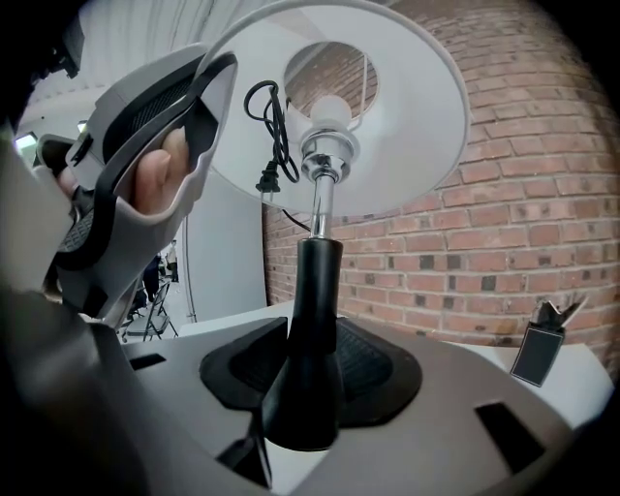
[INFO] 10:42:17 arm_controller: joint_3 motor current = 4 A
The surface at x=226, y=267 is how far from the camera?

approximately 84.8 cm

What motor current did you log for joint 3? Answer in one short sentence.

The logged motor current for joint 3 is 4 A.

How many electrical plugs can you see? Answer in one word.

One

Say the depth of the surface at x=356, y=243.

approximately 54.8 cm

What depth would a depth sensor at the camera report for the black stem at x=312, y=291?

approximately 9.7 cm

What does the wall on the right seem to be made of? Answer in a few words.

Reddish bricks

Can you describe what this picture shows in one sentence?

A table lamp with a white shade and a black base stands close to the camera between grey and black gripper parts, with a hand visible on the left.

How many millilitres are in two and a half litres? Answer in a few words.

2,500 millilitres

